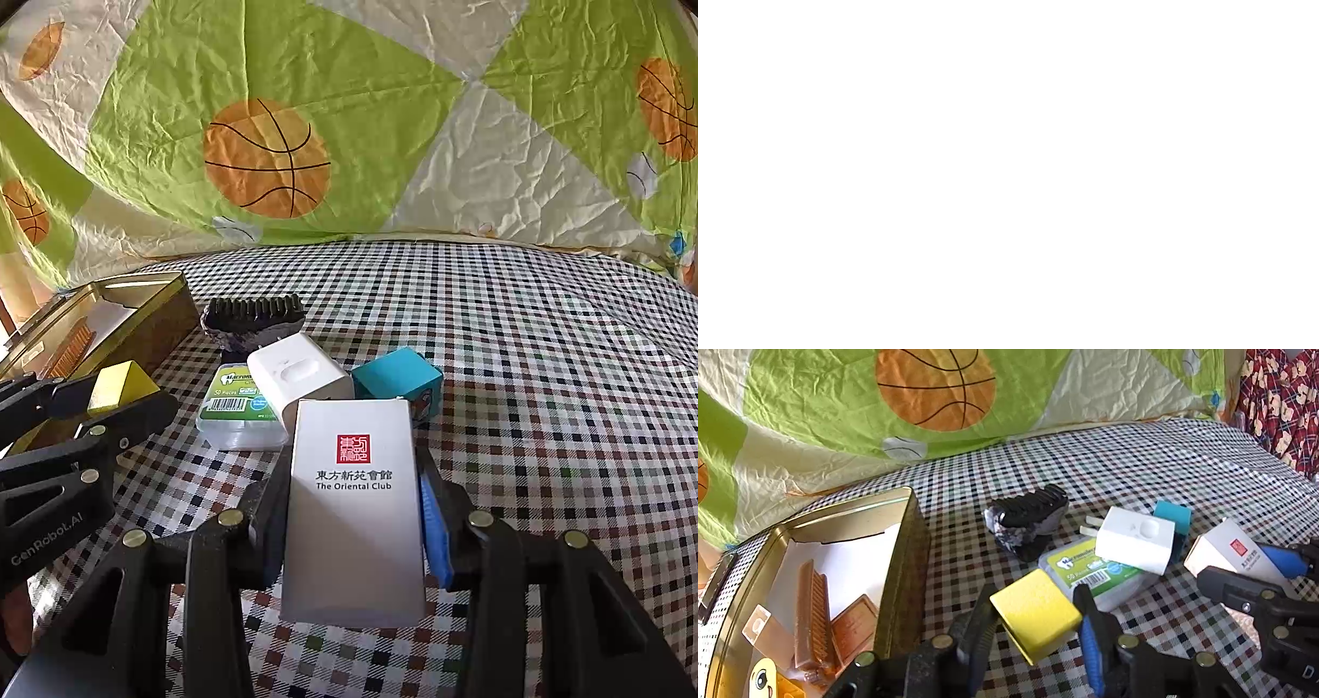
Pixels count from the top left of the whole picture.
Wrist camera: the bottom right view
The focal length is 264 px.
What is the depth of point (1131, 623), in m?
0.154
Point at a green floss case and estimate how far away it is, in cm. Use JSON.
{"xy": [1095, 575], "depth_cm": 15.6}
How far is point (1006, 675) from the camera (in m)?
0.133
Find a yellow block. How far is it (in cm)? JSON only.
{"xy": [1036, 615], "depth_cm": 9.3}
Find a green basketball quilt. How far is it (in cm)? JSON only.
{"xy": [935, 377], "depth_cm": 27.9}
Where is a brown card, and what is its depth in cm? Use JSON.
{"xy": [853, 630], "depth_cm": 13.2}
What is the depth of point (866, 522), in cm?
22.5
